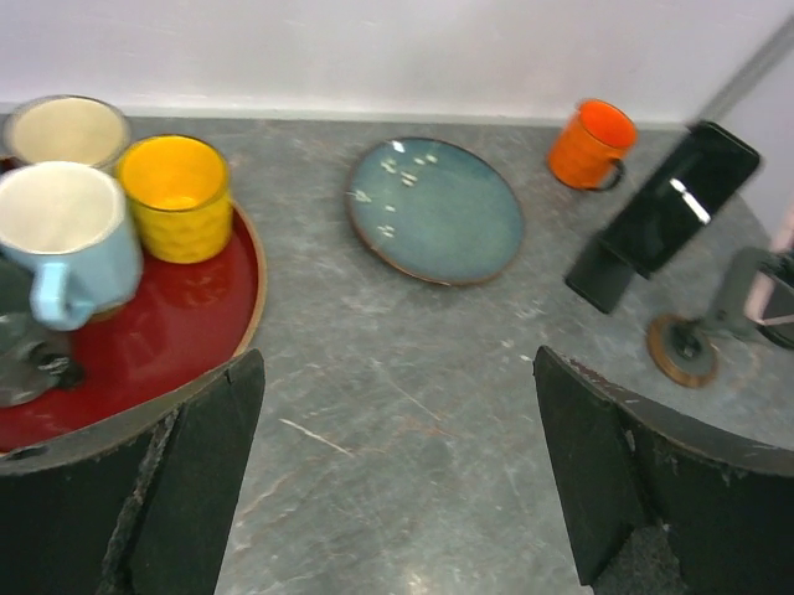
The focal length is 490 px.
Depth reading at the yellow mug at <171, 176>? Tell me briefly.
Seen from the camera, the yellow mug at <171, 176> lies at a depth of 44.5 cm.
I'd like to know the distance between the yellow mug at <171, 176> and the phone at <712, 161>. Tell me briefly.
The yellow mug at <171, 176> and the phone at <712, 161> sit about 51.7 cm from each other.
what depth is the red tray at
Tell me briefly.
The red tray sits 43.9 cm from the camera.
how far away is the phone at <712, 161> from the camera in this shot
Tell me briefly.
The range from the camera to the phone at <712, 161> is 47.0 cm.
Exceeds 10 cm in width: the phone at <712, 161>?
no
